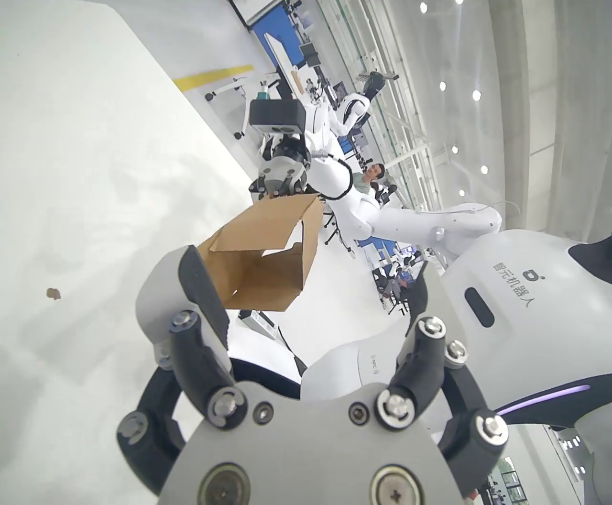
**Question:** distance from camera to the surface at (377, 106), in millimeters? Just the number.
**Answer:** 5206

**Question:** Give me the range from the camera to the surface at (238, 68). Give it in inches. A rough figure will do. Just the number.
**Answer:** 122

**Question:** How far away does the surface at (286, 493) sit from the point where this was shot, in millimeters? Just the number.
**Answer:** 44

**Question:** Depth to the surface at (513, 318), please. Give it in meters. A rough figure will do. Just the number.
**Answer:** 0.28

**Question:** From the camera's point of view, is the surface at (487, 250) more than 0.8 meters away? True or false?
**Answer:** false

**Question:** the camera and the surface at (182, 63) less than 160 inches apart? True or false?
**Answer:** true

